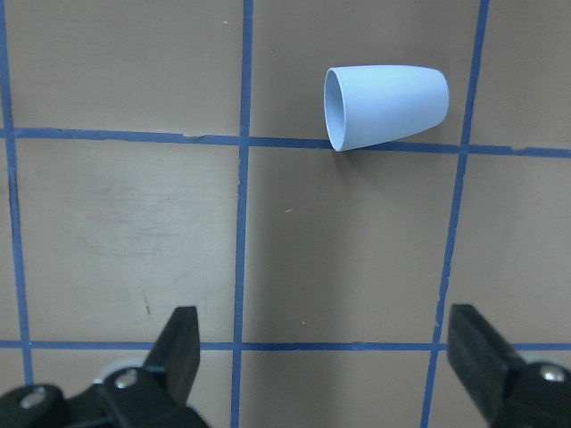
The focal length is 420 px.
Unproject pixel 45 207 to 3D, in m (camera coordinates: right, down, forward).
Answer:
(-0.264, -0.006, 0.443)

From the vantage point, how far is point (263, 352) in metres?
0.495

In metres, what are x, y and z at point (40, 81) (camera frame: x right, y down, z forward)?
(-0.252, -0.131, 0.416)

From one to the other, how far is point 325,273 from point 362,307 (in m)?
0.062

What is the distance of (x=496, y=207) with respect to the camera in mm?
473

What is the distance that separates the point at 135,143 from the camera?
1.425ft

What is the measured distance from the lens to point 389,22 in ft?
1.394

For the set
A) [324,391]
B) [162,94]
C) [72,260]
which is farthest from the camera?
[324,391]

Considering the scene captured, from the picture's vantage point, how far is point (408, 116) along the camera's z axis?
0.385m

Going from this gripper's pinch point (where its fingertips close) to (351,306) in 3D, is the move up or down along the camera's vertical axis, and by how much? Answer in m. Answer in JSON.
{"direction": "down", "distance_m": 0.071}

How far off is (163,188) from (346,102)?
215 millimetres

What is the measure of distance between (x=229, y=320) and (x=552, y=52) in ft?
1.503

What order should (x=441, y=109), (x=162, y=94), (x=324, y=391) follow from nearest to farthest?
(x=441, y=109) → (x=162, y=94) → (x=324, y=391)

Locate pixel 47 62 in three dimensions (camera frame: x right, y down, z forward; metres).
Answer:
(-0.243, -0.149, 0.413)

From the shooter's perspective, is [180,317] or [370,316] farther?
[370,316]

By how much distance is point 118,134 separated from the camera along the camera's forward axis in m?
0.432

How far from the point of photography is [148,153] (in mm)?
438

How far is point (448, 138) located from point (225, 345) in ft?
1.131

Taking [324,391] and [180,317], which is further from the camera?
[324,391]

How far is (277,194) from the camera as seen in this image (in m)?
0.455

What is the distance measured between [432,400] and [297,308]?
214 mm

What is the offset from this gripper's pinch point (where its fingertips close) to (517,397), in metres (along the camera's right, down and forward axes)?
(0.037, 0.001, -0.070)

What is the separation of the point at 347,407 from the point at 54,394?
19.03 inches

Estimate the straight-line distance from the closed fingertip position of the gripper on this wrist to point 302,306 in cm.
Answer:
33.3

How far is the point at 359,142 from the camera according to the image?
15.30 inches

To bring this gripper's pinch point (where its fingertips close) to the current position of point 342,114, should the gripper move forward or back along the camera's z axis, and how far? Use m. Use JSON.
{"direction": "forward", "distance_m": 0.260}

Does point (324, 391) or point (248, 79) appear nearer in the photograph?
point (248, 79)
